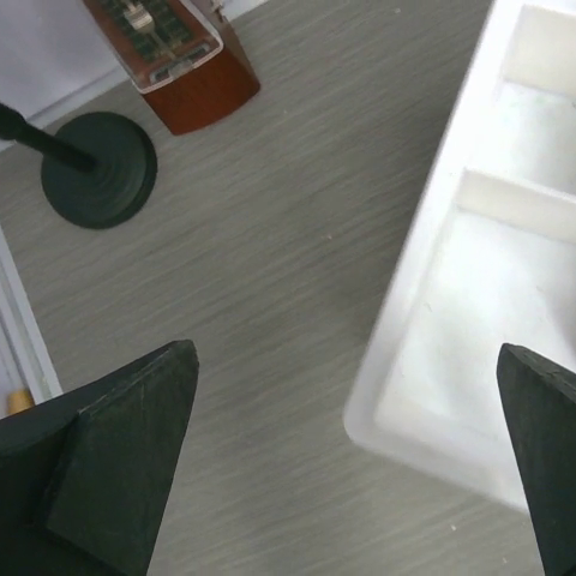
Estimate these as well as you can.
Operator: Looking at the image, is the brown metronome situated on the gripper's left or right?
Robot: My answer: left.
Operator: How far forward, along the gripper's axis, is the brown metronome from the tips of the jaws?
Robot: The brown metronome is 12.3 inches ahead.
